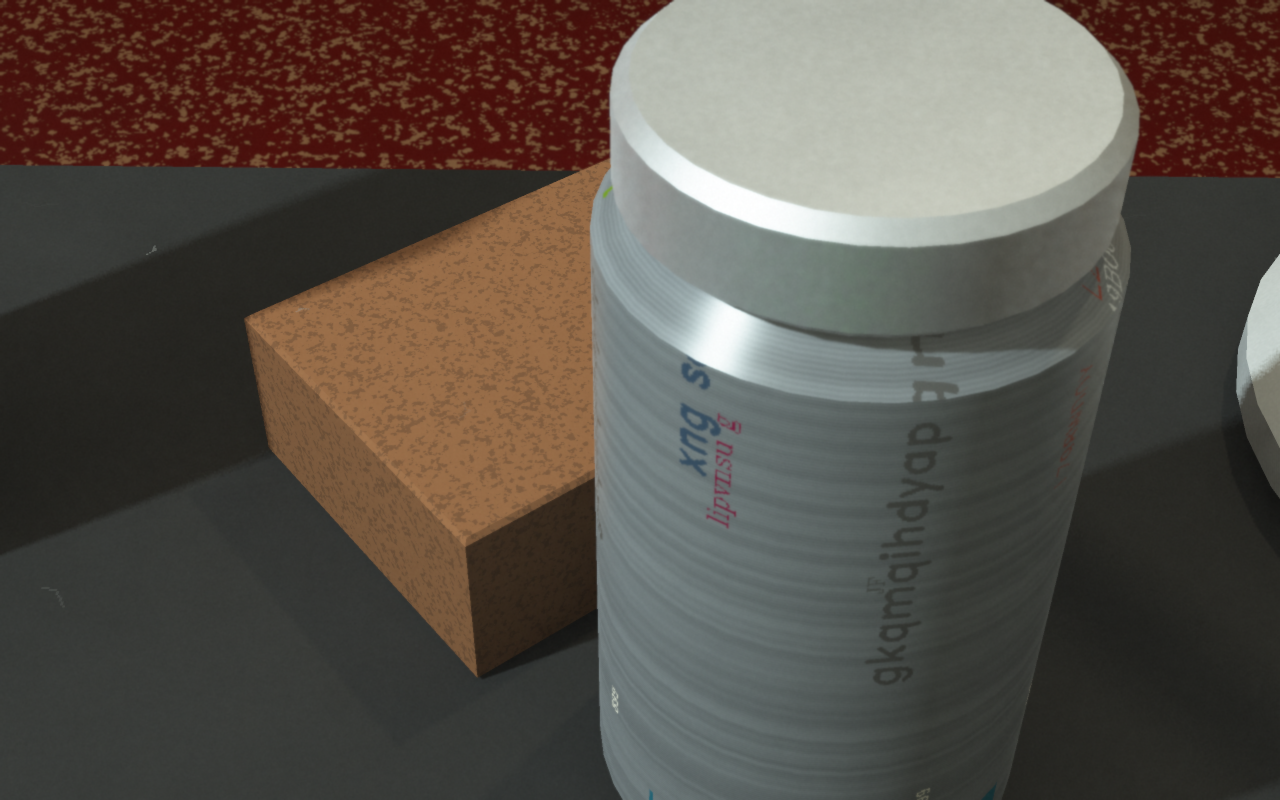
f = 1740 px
Query: For this image, determine the depth of the jar at pixel x=845, y=385. A rough figure will do. Answer in a sentence.
Result: I'd say 18 cm.
Query: please estimate depth for the point at x=649, y=747
A rough figure will do. Tell me briefly.
Result: Roughly 23 cm from the viewpoint.
Query: Tell me how far it is between the jar at pixel x=845, y=385 and the point at x=649, y=747. A rough figure will do. Tell me briefly.
Result: roughly 8 cm
Query: The point at x=869, y=155 is how far from the camera? A rough figure will do. Tell me briefly.
Result: Approximately 18 cm.
Query: Which of the two, the point at x=1212, y=507 or the point at x=408, y=75, is further from the camera? Tell me briefly.
Result: The point at x=408, y=75.
Query: From the viewpoint of this shot, is the point at x=171, y=324 under 80 cm away? Return a boolean.
Result: true
Query: Depth-wise, the point at x=858, y=437 or the point at x=472, y=572: which comes first? Tell me briefly.
Result: the point at x=858, y=437
